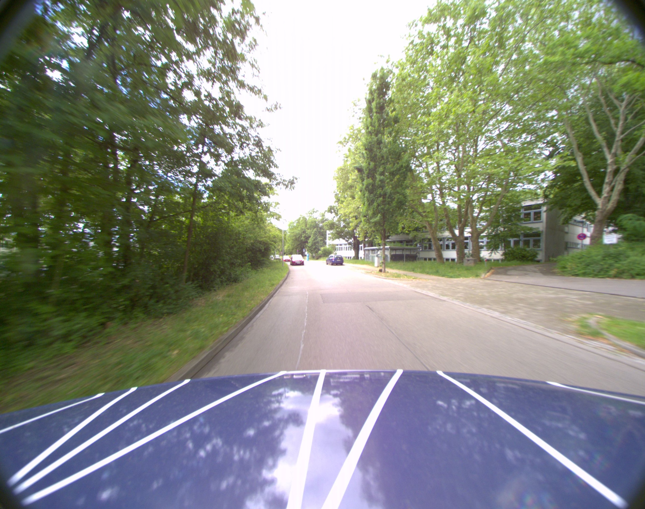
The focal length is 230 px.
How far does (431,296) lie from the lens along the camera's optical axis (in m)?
8.19

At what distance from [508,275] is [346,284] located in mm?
10728

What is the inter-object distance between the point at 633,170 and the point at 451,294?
22.5 metres

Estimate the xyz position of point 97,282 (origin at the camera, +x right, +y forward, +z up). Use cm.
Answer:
(-402, 402, -45)

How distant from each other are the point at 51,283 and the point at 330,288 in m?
8.65

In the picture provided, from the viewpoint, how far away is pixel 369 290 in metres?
9.79

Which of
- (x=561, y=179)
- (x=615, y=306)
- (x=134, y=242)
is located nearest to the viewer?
(x=134, y=242)

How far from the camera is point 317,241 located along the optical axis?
199 feet

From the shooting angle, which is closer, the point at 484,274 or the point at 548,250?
the point at 484,274

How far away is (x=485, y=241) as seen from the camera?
122 ft

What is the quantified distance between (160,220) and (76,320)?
3603 millimetres

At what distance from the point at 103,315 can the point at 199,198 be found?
4.26 metres

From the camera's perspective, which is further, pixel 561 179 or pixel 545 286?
pixel 561 179

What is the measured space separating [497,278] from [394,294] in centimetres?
829

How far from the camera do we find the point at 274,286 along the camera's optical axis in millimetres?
10809

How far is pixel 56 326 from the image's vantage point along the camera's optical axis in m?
3.64

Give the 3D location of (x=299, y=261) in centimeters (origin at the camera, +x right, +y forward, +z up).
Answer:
(-365, 3383, -61)

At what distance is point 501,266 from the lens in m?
21.4

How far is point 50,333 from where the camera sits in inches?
130

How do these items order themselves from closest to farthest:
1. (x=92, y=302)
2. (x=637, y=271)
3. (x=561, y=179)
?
1. (x=92, y=302)
2. (x=637, y=271)
3. (x=561, y=179)

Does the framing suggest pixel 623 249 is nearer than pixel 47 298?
No

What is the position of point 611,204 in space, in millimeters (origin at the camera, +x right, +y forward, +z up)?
(21542, 16962, 3948)

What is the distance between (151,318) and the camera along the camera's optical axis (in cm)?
553
